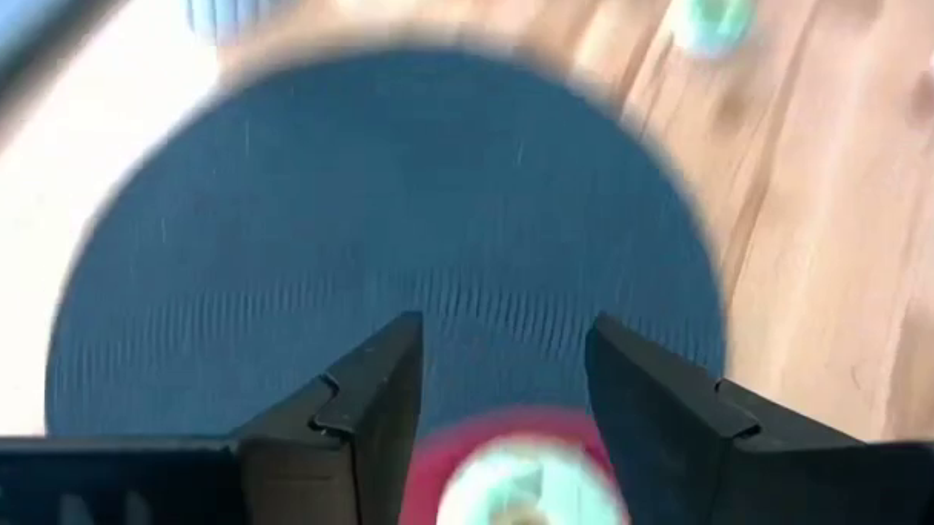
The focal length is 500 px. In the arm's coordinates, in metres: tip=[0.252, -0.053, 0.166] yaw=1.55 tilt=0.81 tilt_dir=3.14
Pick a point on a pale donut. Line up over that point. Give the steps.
Pale donut: pixel (512, 487)
Where the gripper would land: (493, 429)
Error right in the image: about 0.008 m
Error up in the image: about -0.026 m
Image right, in the arm's axes = (cos(yaw), sin(yaw)) = (cos(1.55), sin(1.55)) = (0.021, 1.000)
Image up, in the arm's axes = (-sin(yaw), cos(yaw)) = (-1.000, 0.021)
Move = error right * image right + error up * image up = 0.008 * (0.021, 1.000) + (-0.026) * (-1.000, 0.021) = (0.026, 0.007) m
Target = tip + move = (0.252, -0.053) + (0.026, 0.007) = (0.278, -0.046) m
Length of the move = sqrt(0.026^2 + 0.007^2) = 0.027 m
Lined up before moving (within 0.02 m)? 0.027 >= 0.02, so no
